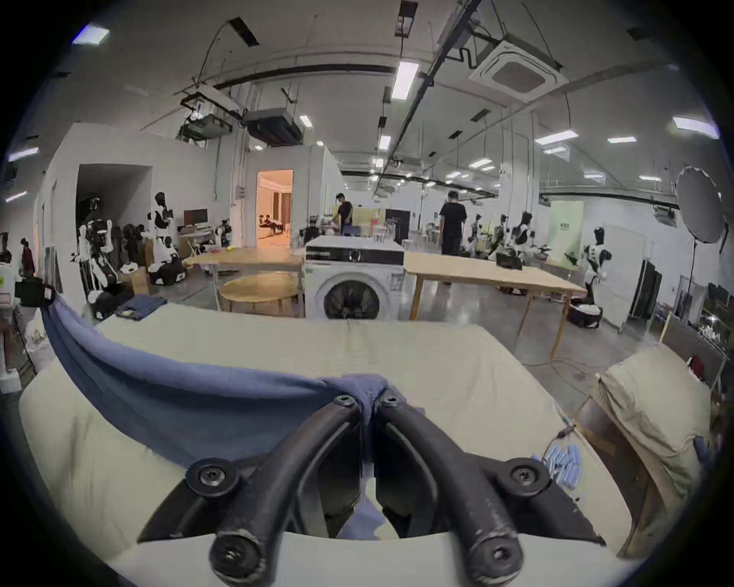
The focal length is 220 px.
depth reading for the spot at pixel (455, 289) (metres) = 3.65
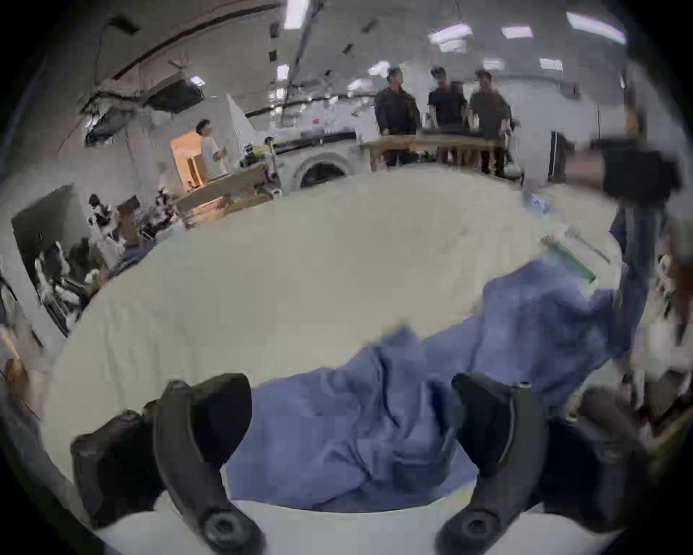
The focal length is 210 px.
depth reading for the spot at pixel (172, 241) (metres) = 0.76
